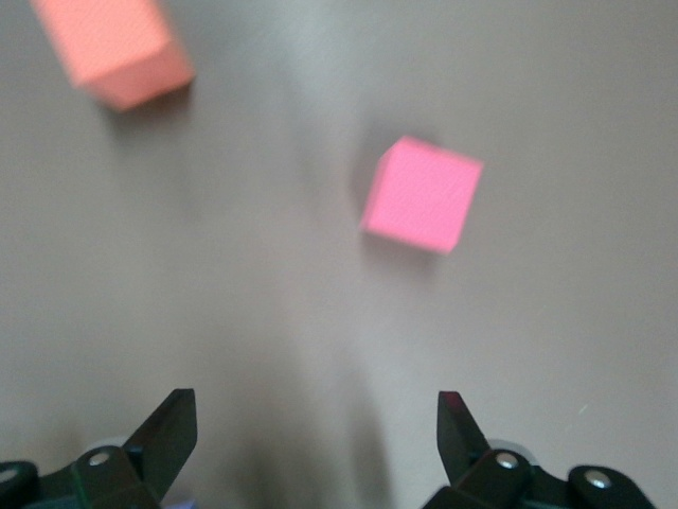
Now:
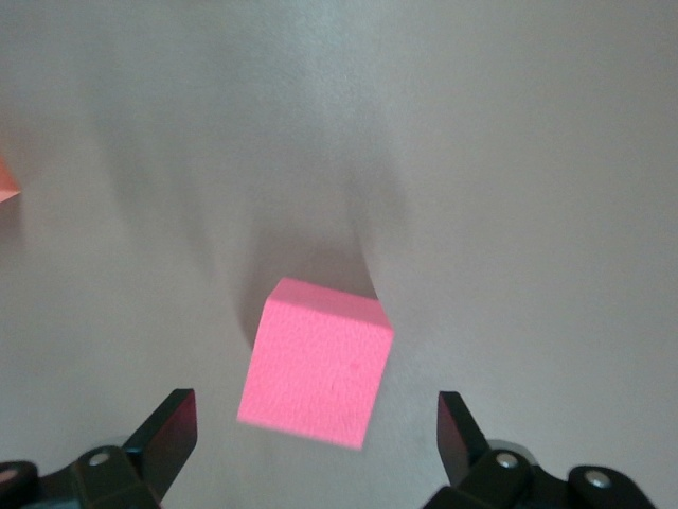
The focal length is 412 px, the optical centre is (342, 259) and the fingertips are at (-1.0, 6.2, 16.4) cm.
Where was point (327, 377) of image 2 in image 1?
[432, 198]
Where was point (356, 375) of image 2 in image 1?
[452, 197]
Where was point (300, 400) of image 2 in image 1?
[413, 212]
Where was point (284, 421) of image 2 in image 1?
[402, 225]
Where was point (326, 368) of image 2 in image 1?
[433, 190]
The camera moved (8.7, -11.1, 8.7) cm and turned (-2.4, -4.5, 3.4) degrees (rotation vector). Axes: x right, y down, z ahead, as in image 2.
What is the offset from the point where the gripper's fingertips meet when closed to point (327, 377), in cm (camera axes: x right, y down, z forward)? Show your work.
Match in image 1: (432, 198)
Lens distortion: small
Corrected for the turn = (432, 198) rotated by (2.4, 4.5, -3.4) degrees = (463, 172)
Parallax in y = 172 - 377 = -205 px
Pixels from centre = 172 - 259 = -87 px
Depth = (focal length * move down - pixels from centre * move ahead) / parallax = (412 * (-11.1) - (-87) * 8.7) / (-205) = (-4573.2 - (-756.9)) / (-205) = -3816.3 / (-205) = 18.6 cm
Right of the camera = (x - centre x) * depth / focal length = (327 - 342) * 18.6 / 412 = -0.7 cm
Down from the camera = (y - centre y) * depth / focal length = (377 - 259) * 18.6 / 412 = 5.3 cm
From the fingertips = (right, down, depth) - fingertips = (-0.7, 5.3, 18.6) - (-1.0, 6.2, 16.4) = (0.3, -0.9, 2.2) cm
Between the fingers? no
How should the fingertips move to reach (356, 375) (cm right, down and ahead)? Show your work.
Match in image 1: (452, 197)
Lens distortion: small
Corrected for the turn = (452, 197) rotated by (2.4, 4.5, -3.4) degrees = (484, 170)
Parallax in y = 170 - 375 = -205 px
Pixels from centre = 170 - 259 = -89 px
Depth = (focal length * move down - pixels from centre * move ahead) / parallax = (412 * (-11.1) - (-89) * 8.7) / (-205) = (-4573.2 - (-774.3)) / (-205) = -3798.9 / (-205) = 18.5 cm
Right of the camera = (x - centre x) * depth / focal length = (356 - 342) * 18.5 / 412 = 0.6 cm
Down from the camera = (y - centre y) * depth / focal length = (375 - 259) * 18.5 / 412 = 5.2 cm
From the fingertips = (right, down, depth) - fingertips = (0.6, 5.2, 18.5) - (-1.0, 6.2, 16.4) = (1.6, -1.0, 2.1) cm
Between the fingers? no
